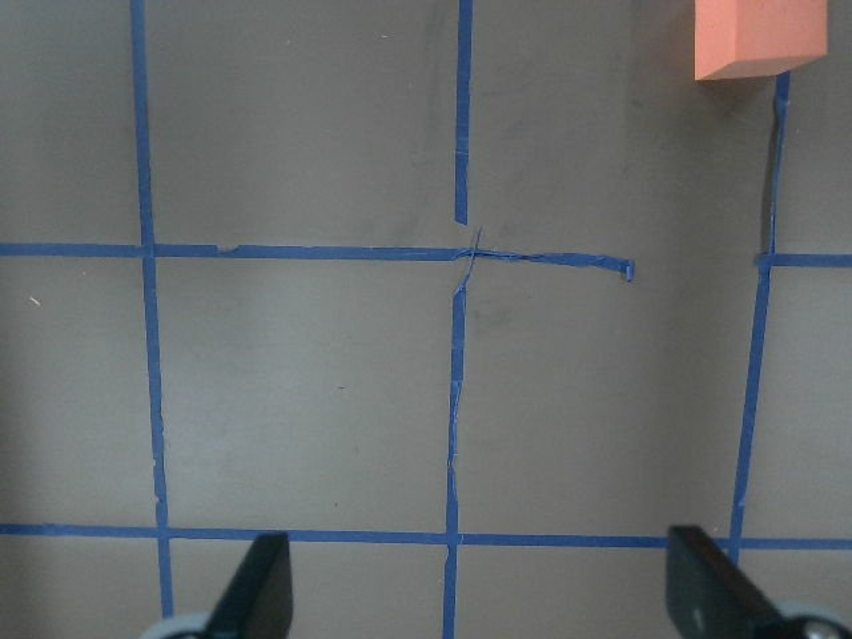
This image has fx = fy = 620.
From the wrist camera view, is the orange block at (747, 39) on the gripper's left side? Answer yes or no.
no

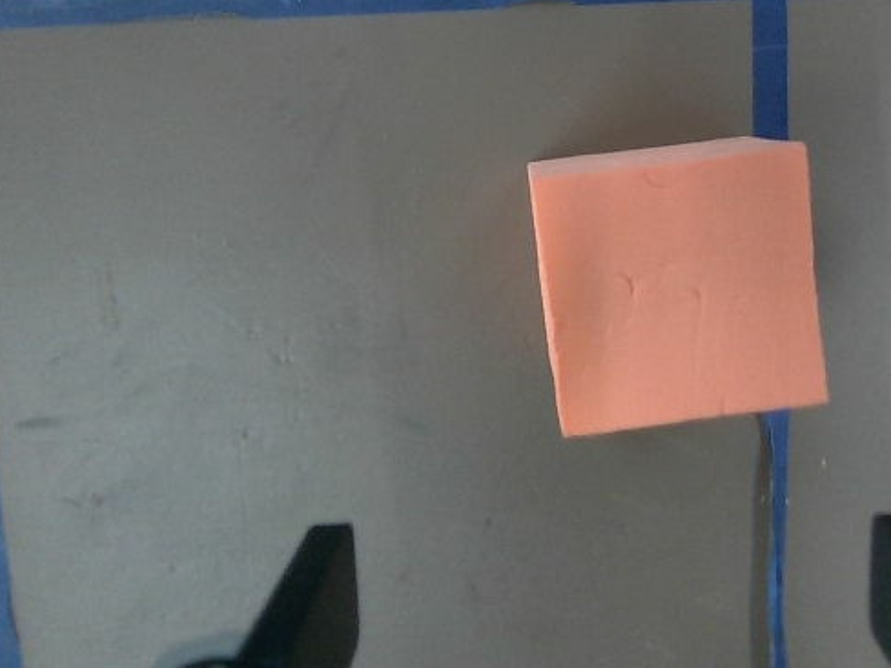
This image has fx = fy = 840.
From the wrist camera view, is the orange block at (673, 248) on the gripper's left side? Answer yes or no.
no

